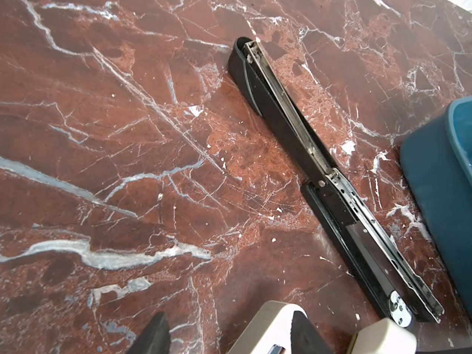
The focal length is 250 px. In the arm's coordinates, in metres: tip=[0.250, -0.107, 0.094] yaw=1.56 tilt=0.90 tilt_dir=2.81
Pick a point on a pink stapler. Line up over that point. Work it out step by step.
Pink stapler: pixel (253, 332)
Where the gripper would land: (178, 310)
Offset right in the picture ≈ 0.049 m
Offset up in the picture ≈ -0.013 m
Picture right, in the arm's axes = (cos(yaw), sin(yaw)) = (cos(1.56), sin(1.56)) = (0.011, 1.000)
Picture up, in the arm's axes = (-sin(yaw), cos(yaw)) = (-1.000, 0.011)
Move = offset right × picture right + offset up × picture up = 0.049 × (0.011, 1.000) + (-0.013) × (-1.000, 0.011) = (0.014, 0.049) m
Target = tip + move = (0.250, -0.107) + (0.014, 0.049) = (0.264, -0.058) m
Length of the move = √(0.014² + 0.049²) = 0.051 m
Lined up before moving (within 0.02 m)? 0.051 ≥ 0.02, so no
